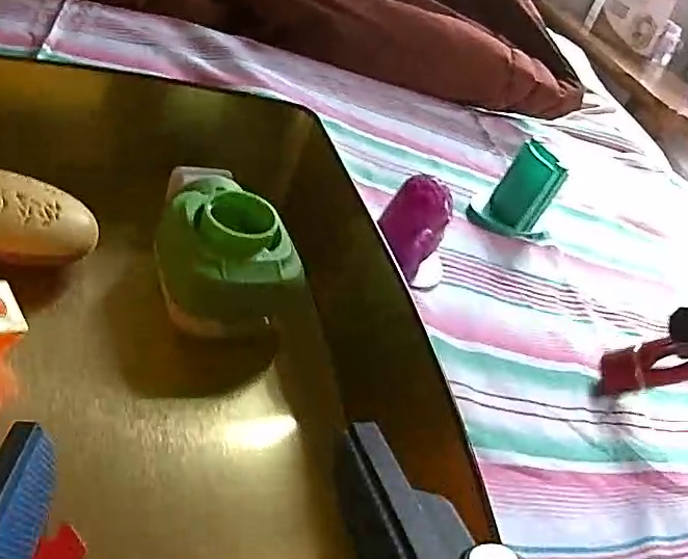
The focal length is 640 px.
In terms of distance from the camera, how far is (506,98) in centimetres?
53.7

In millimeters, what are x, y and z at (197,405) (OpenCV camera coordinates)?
(-48, 43, 209)

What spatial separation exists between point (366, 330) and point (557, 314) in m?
0.182

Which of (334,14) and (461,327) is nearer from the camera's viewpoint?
(461,327)

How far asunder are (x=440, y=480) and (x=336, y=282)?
0.098 metres

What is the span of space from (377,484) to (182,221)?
0.147 m

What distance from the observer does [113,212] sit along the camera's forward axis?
259mm

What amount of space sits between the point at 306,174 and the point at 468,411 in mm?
124

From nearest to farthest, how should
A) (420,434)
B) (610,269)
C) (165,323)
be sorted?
(420,434) → (165,323) → (610,269)

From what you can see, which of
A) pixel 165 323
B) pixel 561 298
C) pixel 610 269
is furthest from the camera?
pixel 610 269

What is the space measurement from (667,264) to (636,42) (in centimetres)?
93.7

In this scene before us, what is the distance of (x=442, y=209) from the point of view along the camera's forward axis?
0.990 feet

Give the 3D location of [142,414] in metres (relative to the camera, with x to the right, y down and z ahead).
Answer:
(-0.064, 0.044, 0.197)

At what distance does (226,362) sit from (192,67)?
0.238 m

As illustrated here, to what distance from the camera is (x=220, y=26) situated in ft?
1.527

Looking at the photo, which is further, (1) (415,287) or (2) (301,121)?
(1) (415,287)

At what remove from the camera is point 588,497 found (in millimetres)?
259

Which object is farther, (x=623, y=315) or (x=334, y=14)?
(x=334, y=14)

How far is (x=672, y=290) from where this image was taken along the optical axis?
47.8 cm

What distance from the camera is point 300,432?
0.218 meters

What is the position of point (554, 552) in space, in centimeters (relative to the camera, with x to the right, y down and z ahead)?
(8.7, 10.4, 22.5)

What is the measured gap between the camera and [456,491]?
16.5 cm

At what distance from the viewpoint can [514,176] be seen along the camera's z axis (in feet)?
1.315
